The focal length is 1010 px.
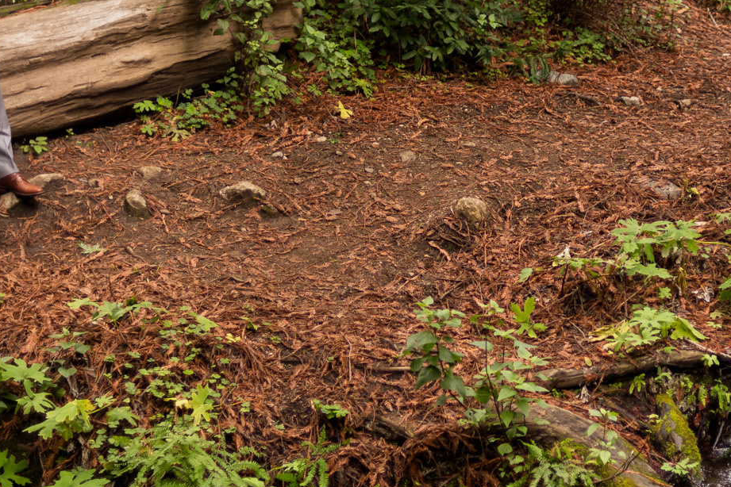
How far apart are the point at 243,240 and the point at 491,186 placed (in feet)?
5.32

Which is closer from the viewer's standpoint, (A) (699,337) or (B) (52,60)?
(A) (699,337)

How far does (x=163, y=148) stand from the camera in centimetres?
697

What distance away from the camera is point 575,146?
7.11 metres

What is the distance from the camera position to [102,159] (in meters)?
6.81

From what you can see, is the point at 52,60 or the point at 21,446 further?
the point at 52,60

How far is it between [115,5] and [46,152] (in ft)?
3.69

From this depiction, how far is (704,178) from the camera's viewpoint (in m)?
6.25

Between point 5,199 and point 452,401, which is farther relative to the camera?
point 5,199

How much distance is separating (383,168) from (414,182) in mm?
291

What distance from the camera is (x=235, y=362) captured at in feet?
16.1

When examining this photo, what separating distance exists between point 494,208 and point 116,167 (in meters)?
2.44

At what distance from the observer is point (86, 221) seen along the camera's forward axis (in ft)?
20.1

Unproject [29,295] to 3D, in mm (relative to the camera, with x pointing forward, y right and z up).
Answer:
(5309, -1649, -256)

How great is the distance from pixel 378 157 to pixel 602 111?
6.54 ft

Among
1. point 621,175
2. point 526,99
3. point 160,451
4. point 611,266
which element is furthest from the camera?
point 526,99

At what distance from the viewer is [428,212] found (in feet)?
20.6

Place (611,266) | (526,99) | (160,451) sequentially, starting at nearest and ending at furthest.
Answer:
(160,451) → (611,266) → (526,99)

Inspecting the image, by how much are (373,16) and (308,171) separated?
5.94ft

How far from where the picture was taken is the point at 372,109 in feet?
25.1

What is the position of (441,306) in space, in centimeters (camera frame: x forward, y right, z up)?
(535, 41, -33)

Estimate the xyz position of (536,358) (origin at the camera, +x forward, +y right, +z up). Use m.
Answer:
(4.57, 0.78, -0.52)

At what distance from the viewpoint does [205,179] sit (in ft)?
21.8
